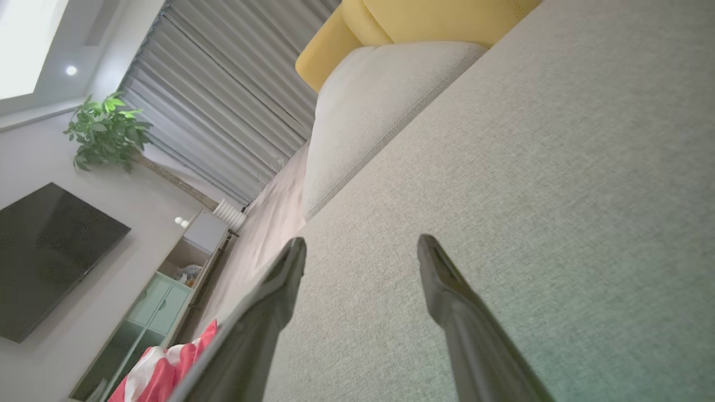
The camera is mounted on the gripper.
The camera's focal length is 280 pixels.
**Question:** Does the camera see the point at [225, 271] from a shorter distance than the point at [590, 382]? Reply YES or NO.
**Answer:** NO

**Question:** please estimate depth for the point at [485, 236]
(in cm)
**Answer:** 18.4

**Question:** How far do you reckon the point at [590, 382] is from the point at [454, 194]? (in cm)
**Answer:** 14.8

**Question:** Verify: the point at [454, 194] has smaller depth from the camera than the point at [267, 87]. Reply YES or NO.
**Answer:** YES

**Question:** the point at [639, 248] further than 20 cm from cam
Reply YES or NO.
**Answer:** NO

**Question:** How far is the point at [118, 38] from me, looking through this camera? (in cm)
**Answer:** 289.5

